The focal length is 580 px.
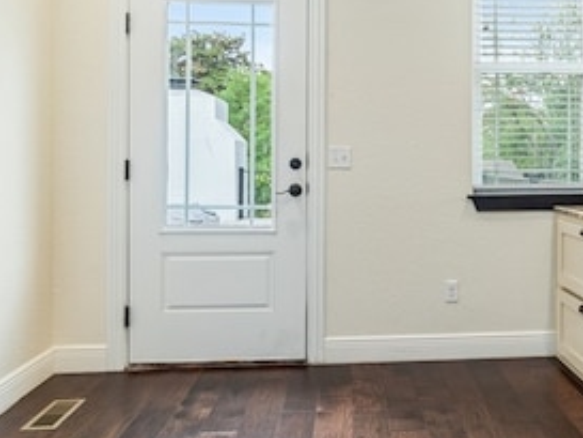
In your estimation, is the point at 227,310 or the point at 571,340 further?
the point at 227,310

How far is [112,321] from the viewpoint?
3.37m

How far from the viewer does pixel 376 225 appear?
3.15 m

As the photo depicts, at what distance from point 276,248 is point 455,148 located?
112 cm

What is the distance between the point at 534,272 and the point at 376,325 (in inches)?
36.7

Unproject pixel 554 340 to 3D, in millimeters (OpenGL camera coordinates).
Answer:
(1477, -686, -3048)

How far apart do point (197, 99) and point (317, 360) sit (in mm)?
1539

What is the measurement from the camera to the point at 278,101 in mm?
3152

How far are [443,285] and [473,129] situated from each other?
0.89m

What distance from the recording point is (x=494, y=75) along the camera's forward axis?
3.05 m

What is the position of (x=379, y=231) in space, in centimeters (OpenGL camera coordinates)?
(50, -7, -315)

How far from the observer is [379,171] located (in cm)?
312

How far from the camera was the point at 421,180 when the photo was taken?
3.10 meters

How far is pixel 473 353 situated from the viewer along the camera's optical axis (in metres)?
3.12

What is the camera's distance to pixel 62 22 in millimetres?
3265

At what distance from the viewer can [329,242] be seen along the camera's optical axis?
3183 millimetres

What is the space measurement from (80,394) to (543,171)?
103 inches

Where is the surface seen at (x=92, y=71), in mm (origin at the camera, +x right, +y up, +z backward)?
(-984, 786, -3268)

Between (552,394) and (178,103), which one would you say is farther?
(178,103)

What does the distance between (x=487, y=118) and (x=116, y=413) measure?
2.32 m
